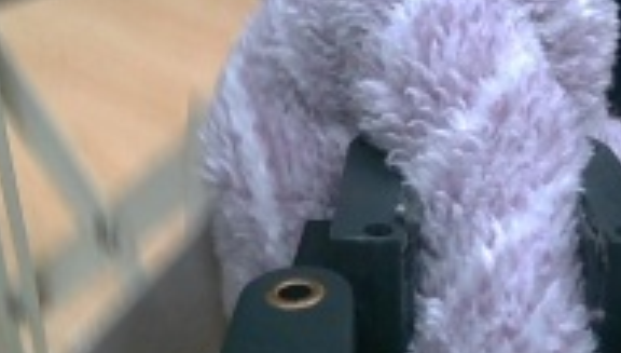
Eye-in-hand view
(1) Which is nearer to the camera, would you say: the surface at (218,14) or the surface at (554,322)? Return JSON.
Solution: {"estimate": "surface at (554,322)"}
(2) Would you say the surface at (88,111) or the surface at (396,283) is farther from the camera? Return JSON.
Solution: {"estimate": "surface at (88,111)"}
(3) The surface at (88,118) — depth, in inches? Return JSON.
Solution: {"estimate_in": 16.4}
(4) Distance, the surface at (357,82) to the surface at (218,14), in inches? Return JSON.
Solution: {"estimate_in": 18.1}
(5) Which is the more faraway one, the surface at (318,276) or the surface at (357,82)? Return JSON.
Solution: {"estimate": "surface at (357,82)"}
